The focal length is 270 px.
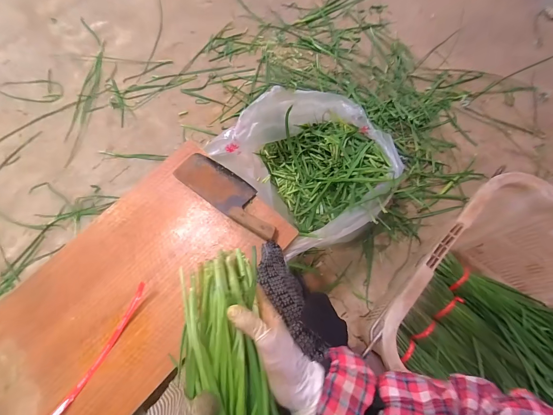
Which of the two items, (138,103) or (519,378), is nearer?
(519,378)

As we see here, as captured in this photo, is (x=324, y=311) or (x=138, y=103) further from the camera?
(x=138, y=103)

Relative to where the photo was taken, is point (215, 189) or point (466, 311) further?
point (466, 311)

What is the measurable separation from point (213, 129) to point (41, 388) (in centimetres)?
85.4

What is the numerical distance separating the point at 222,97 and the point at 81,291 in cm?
83.5

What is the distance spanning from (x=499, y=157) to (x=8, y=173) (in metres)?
1.791

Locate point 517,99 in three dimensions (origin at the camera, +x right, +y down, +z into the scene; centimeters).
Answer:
(96.0, -43.0, 109.2)

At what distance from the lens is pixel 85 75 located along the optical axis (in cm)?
117.3

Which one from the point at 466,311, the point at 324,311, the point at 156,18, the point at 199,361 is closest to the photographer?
the point at 199,361

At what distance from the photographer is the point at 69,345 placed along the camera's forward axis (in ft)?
1.692

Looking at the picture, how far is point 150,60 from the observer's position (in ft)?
3.872

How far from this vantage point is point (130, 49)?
4.004ft

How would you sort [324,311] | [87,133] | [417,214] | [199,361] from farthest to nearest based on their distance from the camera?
[87,133] → [417,214] → [324,311] → [199,361]

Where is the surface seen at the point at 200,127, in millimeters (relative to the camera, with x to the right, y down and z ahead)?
(-290, -305, 1048)

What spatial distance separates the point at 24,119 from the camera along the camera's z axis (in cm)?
113.8

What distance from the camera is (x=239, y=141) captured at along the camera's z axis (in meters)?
0.756

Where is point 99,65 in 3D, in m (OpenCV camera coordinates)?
(-0.774, -0.623, 1.199)

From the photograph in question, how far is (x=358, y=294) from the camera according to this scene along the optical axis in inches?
32.66

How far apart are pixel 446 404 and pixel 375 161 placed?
2.070 feet

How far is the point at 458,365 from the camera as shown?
66.6 centimetres

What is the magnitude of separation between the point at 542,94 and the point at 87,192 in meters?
1.730

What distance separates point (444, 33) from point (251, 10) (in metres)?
0.859

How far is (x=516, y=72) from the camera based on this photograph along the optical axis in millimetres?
1057
